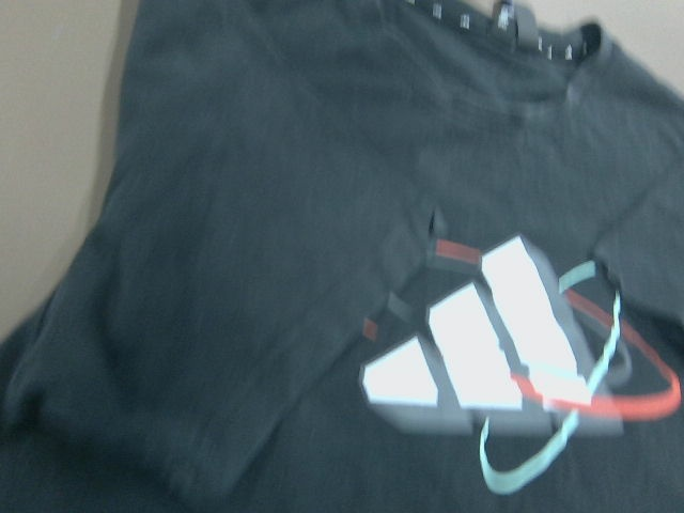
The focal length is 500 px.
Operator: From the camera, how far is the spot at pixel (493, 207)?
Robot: Estimated at 30.4 cm.
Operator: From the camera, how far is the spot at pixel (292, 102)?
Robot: Estimated at 27.5 cm.
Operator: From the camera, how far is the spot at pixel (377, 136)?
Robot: Estimated at 28.8 cm.
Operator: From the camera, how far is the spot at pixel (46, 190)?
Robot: Estimated at 21.7 cm.
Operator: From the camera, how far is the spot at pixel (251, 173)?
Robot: Estimated at 25.4 cm.
